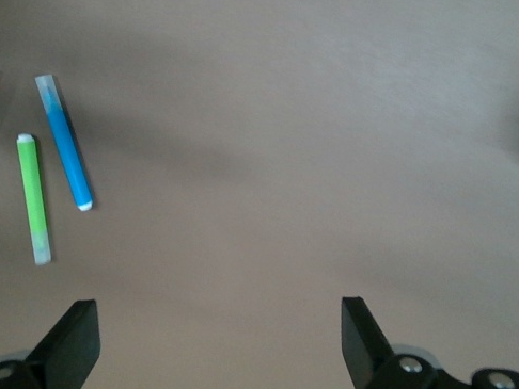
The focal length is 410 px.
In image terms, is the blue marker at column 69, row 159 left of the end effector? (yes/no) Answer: Yes
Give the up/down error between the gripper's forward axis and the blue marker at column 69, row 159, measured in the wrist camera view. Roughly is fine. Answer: Up: 3 cm
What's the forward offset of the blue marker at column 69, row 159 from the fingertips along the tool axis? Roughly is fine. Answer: 23 cm
